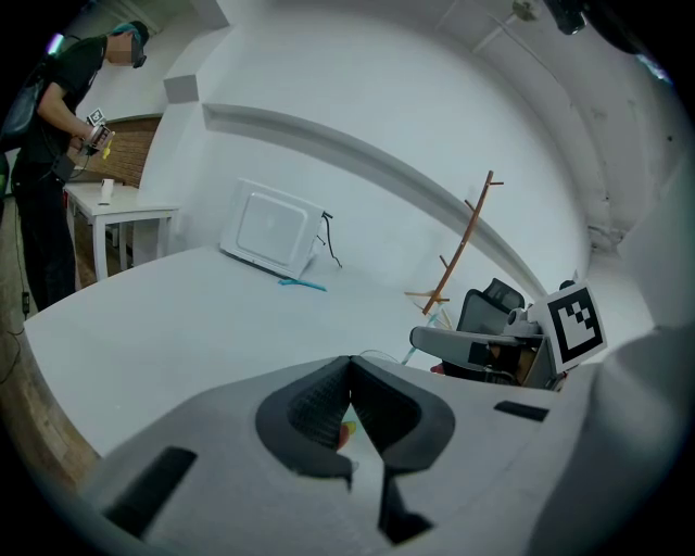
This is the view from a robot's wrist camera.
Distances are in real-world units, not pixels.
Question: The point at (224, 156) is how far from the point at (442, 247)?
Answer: Around 1.739 metres, point to point.

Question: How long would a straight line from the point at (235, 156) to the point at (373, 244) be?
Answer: Best guess: 1.162 metres.

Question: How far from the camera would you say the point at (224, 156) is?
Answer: Depth: 0.844 metres.

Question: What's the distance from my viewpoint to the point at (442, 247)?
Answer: Looks like 1.130 metres.

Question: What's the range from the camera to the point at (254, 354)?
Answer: Maybe 0.229 metres.

